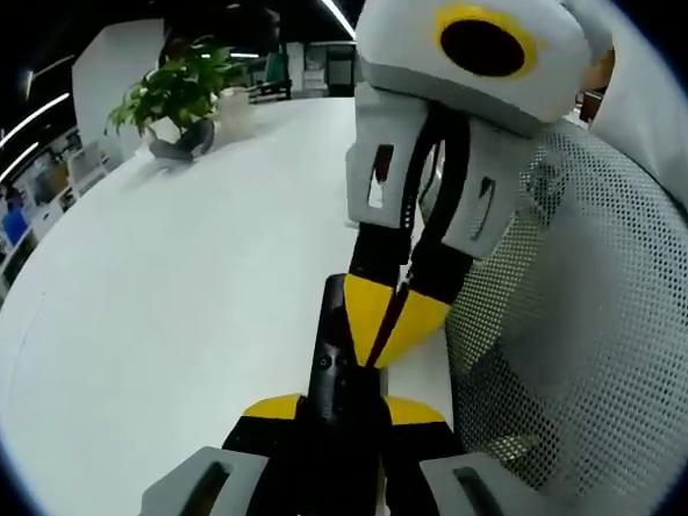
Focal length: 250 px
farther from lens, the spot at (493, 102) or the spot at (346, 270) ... The spot at (346, 270)
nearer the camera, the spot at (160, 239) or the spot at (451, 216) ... The spot at (451, 216)
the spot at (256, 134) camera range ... 58 centimetres
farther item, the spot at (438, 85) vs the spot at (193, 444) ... The spot at (193, 444)
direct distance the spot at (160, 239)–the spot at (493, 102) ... 33 centimetres
